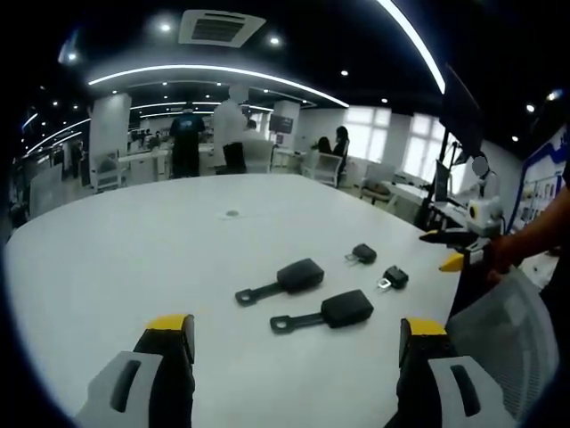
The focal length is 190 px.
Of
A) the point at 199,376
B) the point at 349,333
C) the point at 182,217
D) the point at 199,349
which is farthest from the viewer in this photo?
the point at 182,217

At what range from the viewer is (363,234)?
0.587 m

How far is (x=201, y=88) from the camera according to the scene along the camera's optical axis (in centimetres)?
372.6

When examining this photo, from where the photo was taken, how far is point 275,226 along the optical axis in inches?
21.40

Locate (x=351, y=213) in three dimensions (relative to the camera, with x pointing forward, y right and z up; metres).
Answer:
(0.746, 0.238, 0.066)

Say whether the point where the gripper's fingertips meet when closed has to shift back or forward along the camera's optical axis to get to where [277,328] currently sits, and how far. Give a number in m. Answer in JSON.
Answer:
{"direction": "forward", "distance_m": 0.126}

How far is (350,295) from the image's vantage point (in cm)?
28.5

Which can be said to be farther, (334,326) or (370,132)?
(370,132)

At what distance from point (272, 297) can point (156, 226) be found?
397 mm

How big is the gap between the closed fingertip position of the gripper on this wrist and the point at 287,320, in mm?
159

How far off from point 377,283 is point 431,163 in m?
4.389

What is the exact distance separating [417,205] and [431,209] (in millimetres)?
1468

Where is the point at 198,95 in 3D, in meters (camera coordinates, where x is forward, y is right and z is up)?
(4.013, -2.798, 3.947)

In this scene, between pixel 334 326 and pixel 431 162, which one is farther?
pixel 431 162

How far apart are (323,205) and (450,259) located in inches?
23.09

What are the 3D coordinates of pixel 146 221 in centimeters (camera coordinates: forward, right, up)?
(44.6, -44.3, 2.5)

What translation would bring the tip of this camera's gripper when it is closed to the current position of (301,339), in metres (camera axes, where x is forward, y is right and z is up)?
(0.119, 0.008, -0.095)

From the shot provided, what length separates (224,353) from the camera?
0.635 feet

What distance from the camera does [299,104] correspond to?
5373 mm

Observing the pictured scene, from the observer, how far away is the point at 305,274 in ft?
1.063

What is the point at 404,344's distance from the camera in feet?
0.237

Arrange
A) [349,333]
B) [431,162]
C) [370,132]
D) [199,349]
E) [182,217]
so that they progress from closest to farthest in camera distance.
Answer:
[199,349] → [349,333] → [182,217] → [431,162] → [370,132]

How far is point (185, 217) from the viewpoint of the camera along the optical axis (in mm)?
509

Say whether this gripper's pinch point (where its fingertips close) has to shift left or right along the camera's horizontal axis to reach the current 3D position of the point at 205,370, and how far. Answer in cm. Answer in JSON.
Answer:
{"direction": "left", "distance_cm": 11.0}

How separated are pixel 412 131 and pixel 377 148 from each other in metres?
1.109

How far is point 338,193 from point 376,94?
13.898 feet

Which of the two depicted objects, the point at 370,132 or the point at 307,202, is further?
the point at 370,132
